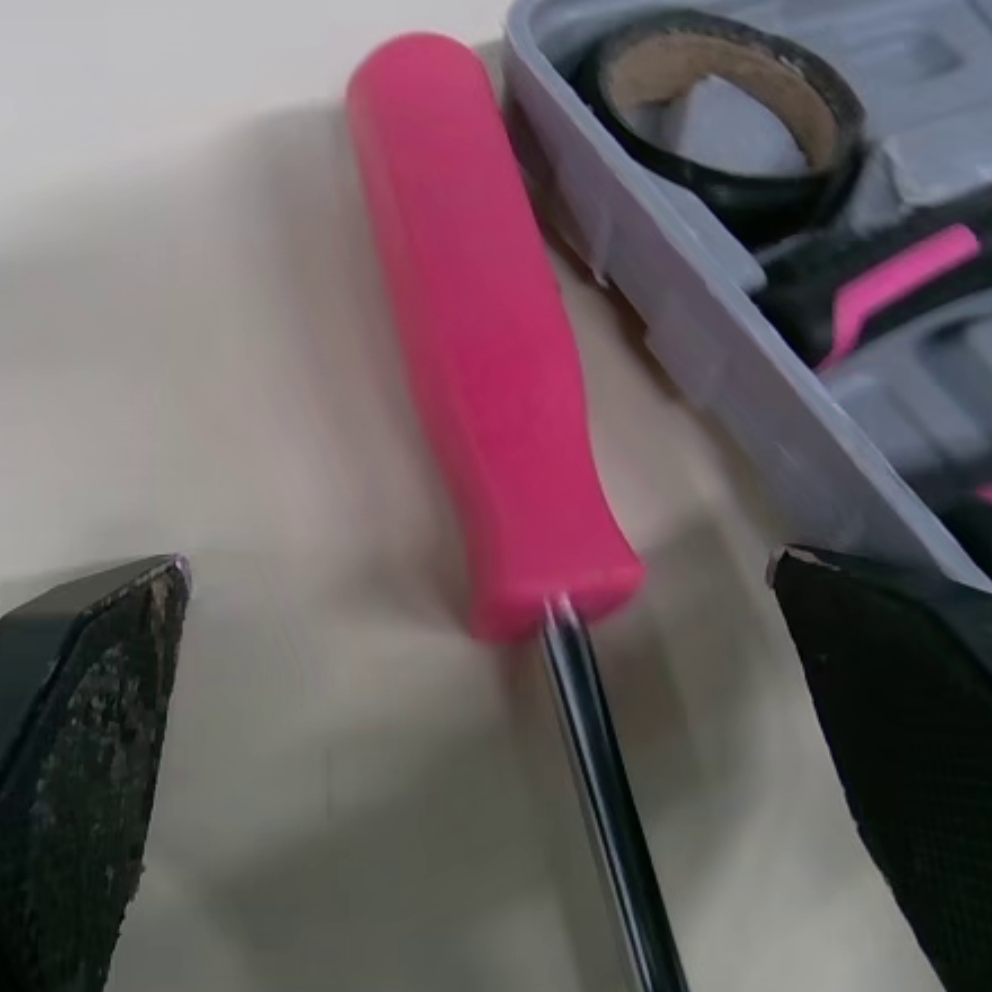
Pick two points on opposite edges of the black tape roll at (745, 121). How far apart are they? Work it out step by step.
True span ≈ 4.4 cm
Edges: (622, 28), (844, 197)
Apparent span = √((844 − 622)² + (197 − 28)²) = 279 px
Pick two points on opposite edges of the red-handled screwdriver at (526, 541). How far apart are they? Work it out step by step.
True span ≈ 1.7 cm
Edges: (467, 557), (613, 518)
Apparent span = √((613 − 467)² + (557 − 518)²) = 151 px
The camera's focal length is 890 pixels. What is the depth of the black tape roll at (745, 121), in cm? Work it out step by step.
Depth = focal length × true span ÷ apparent span = 890 × 4.4 ÷ 279 = 14.0 cm
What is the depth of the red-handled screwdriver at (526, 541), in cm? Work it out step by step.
Depth = focal length × true span ÷ apparent span = 890 × 1.7 ÷ 151 = 10.0 cm
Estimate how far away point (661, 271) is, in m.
0.113
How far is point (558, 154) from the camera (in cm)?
12.6
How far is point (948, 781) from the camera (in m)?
0.070
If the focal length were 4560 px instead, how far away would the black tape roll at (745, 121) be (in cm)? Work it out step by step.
Depth = focal length × true span ÷ apparent span = 4560 × 4.4 ÷ 279 = 71.9 cm
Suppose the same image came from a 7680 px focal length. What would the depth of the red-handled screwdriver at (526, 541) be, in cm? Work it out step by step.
Depth = focal length × true span ÷ apparent span = 7680 × 1.7 ÷ 151 = 86.5 cm
